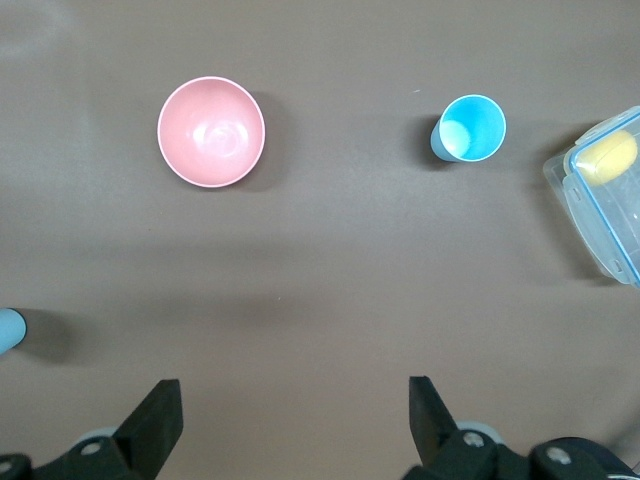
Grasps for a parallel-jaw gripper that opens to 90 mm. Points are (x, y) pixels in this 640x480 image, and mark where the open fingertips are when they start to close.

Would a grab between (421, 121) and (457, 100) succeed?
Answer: No

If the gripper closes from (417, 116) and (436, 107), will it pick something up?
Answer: No

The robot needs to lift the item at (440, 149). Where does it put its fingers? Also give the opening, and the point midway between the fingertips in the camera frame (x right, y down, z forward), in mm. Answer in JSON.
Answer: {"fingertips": [[429, 148], [448, 140]], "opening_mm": 26, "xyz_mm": [147, -123, 488]}

